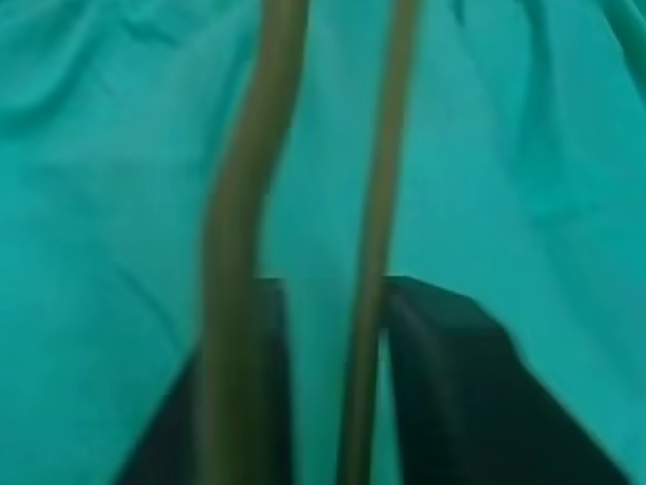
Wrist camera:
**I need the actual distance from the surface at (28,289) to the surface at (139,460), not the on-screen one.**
~11.0 cm

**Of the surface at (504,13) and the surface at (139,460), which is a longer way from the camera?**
The surface at (504,13), I'd say.

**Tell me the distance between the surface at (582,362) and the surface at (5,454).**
Best guess: 11.3 cm.

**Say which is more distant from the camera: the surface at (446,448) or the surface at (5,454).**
The surface at (5,454), it's more distant.

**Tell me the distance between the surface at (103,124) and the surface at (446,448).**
The distance is about 13.5 cm.

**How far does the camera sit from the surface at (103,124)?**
It's about 18.4 cm away.

